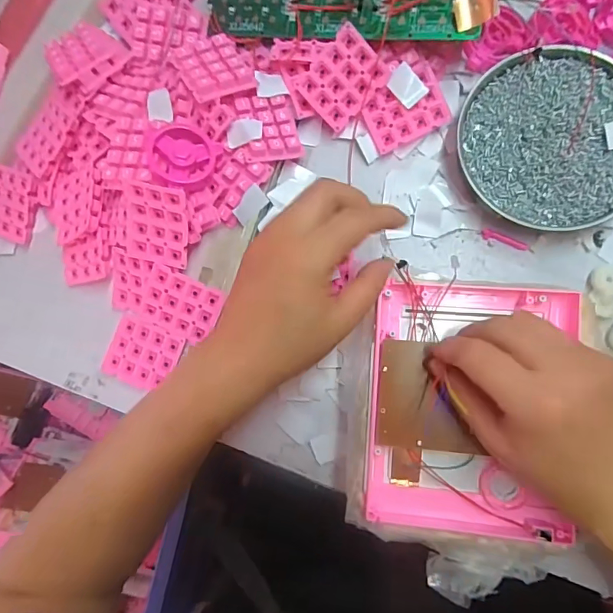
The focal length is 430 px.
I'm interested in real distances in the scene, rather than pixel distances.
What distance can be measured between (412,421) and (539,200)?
7.56 inches

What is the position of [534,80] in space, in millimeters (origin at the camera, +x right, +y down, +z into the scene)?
(172, -170, 324)

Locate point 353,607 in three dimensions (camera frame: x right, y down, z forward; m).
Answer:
(0.042, 0.270, 0.386)

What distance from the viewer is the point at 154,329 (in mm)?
342

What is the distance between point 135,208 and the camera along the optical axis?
31.8cm

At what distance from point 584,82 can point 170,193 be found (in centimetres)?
31.3

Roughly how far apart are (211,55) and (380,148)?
0.149 m

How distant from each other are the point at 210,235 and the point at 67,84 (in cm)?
16.6

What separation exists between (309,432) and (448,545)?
12.3cm

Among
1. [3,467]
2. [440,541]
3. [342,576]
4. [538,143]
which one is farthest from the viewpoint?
[3,467]

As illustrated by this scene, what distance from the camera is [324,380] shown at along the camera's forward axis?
340 mm

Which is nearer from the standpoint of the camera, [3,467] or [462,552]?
[462,552]

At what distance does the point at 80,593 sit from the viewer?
26.3 cm

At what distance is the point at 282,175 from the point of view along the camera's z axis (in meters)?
0.359

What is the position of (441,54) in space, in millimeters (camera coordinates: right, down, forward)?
(108, -201, 343)

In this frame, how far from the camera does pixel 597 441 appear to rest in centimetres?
21.3

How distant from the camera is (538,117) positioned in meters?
0.326

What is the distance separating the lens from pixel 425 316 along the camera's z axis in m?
0.301

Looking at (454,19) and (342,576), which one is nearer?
(454,19)

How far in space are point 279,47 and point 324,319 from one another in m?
0.237

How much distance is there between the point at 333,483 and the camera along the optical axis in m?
0.332

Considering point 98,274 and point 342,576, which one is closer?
point 98,274

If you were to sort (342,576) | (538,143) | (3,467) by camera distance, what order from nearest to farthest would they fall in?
1. (538,143)
2. (342,576)
3. (3,467)
